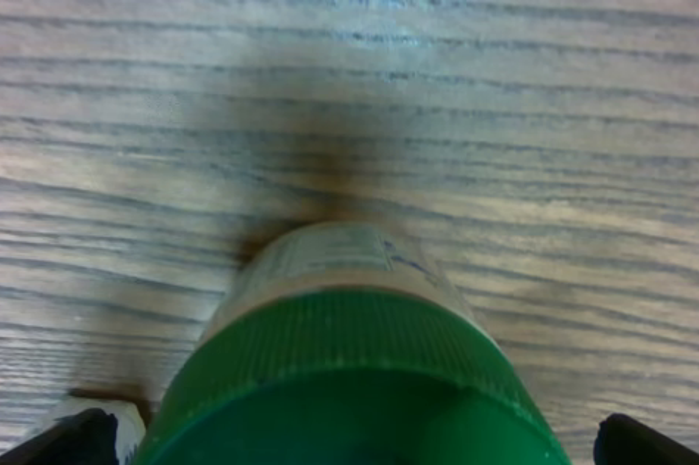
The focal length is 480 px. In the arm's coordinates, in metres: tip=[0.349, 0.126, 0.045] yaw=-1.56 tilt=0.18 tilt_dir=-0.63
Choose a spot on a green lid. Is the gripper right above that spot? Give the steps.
Green lid: at (350, 418)
Spot straight below the gripper: (349, 330)
Gap right in the picture: about -0.006 m
Gap up in the picture: about 0.025 m, after correcting for the viewing angle (in raw pixels, the point is below the landing spot)
Picture right, in the arm's axes = (cos(yaw), sin(yaw)) = (cos(-1.56), sin(-1.56)) = (0.011, -1.000)
Picture up, in the arm's axes = (-sin(yaw), cos(yaw)) = (1.000, 0.011)
Move = gap right * picture right + gap up * picture up = -0.006 * (0.011, -1.000) + 0.025 * (1.000, 0.011) = (0.025, 0.006) m
New position = tip + move = (0.349, 0.126) + (0.025, 0.006) = (0.374, 0.132) m
Length of the move = sqrt(0.025^2 + 0.006^2) = 0.026 m
Lined up (within 0.02 m)? 0.026 >= 0.02, so no
